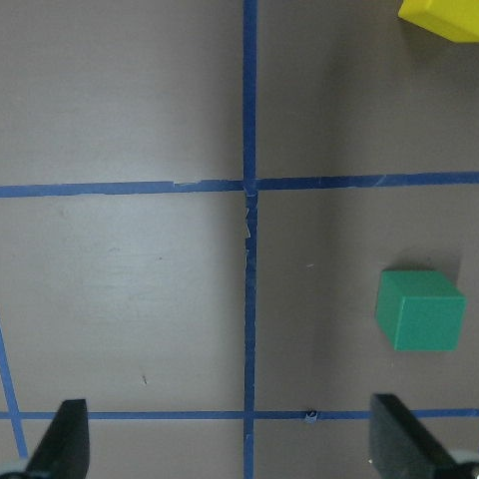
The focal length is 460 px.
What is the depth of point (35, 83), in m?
0.355
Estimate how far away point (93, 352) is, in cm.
44.6
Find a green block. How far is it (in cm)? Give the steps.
Location: (420, 304)
Edge pixels: (377, 310), (463, 310)
Size in pixels = 463 - 377 = 86 px
True size ≈ 6.6 cm
Distance = focal length * true size / size in pixels = 460 * 6.6 / 86 = 35.3 cm
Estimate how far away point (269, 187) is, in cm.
37.8
